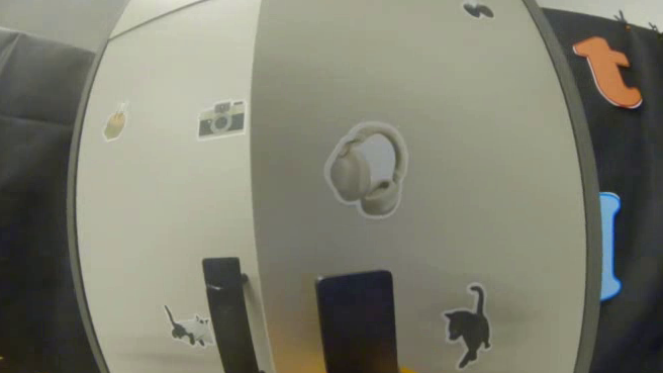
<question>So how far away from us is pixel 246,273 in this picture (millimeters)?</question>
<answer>252</answer>
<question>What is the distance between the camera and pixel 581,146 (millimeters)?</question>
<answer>212</answer>
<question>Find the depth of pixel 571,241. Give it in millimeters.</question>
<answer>198</answer>
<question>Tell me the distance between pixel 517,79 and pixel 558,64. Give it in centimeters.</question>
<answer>7.2</answer>
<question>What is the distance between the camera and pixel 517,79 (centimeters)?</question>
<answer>21.4</answer>
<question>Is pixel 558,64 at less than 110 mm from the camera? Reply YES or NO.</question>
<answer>NO</answer>
